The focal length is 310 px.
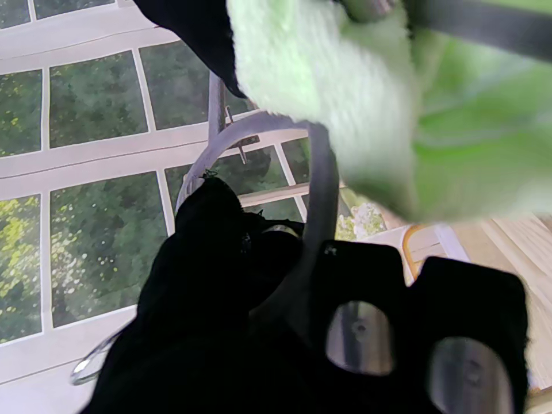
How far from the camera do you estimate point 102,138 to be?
0.556m

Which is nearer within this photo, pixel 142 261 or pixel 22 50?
pixel 142 261

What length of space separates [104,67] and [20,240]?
38.5 cm

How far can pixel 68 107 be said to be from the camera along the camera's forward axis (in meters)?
0.573

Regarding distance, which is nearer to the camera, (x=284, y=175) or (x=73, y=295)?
(x=73, y=295)

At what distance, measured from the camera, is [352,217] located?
58.1cm

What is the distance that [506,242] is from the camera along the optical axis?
1.320 feet

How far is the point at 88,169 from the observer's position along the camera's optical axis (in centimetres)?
52.6

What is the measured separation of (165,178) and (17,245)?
250mm

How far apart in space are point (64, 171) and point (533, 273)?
2.242 feet

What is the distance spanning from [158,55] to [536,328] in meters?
0.769

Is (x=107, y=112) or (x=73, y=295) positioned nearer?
(x=73, y=295)

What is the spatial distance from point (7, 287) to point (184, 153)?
0.342m

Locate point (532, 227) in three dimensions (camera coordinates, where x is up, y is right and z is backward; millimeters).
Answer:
(-22, 274, -359)

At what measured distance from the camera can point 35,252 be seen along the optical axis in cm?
45.4

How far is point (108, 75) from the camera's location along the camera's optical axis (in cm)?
61.8

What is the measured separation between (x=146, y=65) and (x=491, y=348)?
730mm

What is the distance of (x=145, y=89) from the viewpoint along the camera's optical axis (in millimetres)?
615

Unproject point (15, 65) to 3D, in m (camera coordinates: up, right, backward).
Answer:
(0.289, -0.534, -0.596)

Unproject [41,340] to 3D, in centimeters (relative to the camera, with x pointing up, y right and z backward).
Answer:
(-18.5, -32.5, -40.4)

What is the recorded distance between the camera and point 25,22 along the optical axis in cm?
64.7
